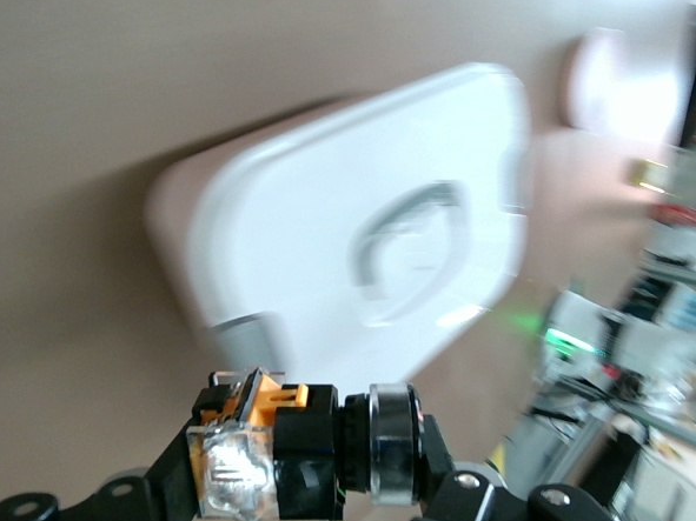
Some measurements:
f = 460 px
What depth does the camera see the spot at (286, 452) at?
12.2 centimeters.

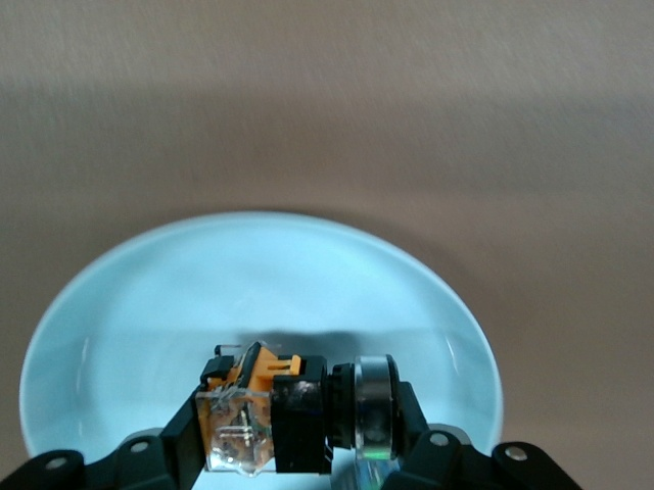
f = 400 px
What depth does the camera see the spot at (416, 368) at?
16.4 centimeters.

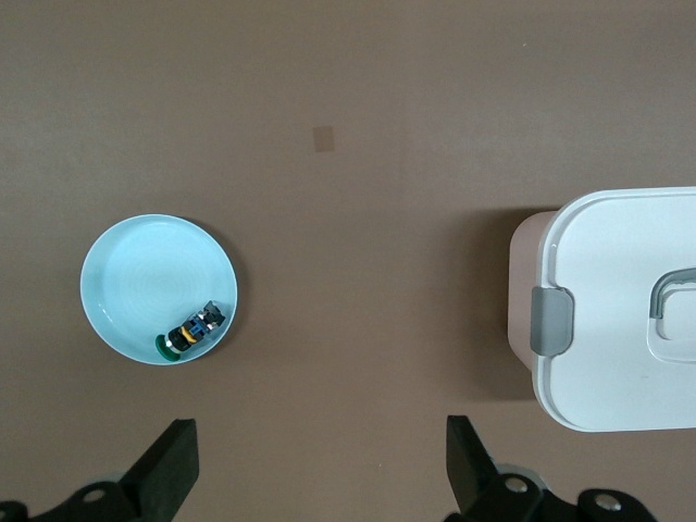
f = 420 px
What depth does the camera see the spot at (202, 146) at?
49.7 centimeters.

